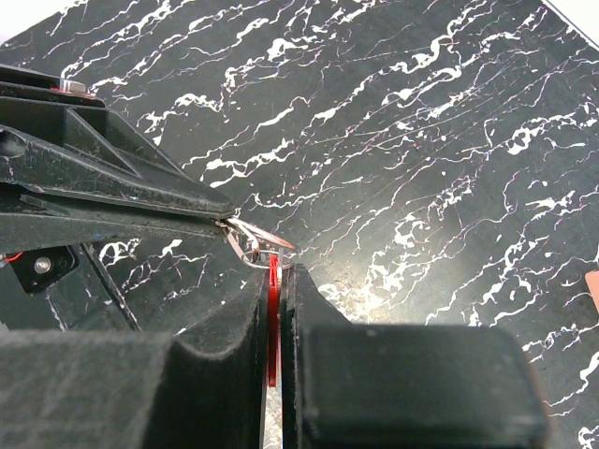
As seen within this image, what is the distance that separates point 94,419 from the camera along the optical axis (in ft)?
0.114

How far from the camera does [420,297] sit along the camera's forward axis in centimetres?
42.7

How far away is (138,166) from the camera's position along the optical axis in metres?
0.159

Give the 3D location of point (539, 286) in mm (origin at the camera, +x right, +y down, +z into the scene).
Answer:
(279, 69, 425)

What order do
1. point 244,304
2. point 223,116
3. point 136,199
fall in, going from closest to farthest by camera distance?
point 244,304 < point 136,199 < point 223,116

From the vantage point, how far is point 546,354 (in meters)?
0.408

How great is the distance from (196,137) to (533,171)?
0.435 metres

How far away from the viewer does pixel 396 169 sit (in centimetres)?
46.6

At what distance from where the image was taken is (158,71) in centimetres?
51.5

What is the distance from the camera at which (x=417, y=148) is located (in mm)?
472

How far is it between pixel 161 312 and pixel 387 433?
0.441 m

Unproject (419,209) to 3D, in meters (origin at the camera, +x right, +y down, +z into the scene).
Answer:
(0.147, -0.023, 0.453)

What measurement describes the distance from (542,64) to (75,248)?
2.173 feet

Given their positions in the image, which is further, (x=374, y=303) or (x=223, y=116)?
(x=223, y=116)

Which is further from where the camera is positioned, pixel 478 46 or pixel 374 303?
pixel 478 46

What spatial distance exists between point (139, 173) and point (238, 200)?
31.4 centimetres

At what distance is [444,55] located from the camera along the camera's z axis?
19.84 inches

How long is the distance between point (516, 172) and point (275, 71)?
0.342 m

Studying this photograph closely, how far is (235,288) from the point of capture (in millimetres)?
438

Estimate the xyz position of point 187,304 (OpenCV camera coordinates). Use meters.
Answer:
(-0.133, 0.091, 0.436)

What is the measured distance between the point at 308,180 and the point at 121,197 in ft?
1.125

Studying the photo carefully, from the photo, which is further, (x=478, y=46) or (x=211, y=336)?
(x=478, y=46)

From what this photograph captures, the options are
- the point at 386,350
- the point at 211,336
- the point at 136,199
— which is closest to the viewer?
the point at 386,350
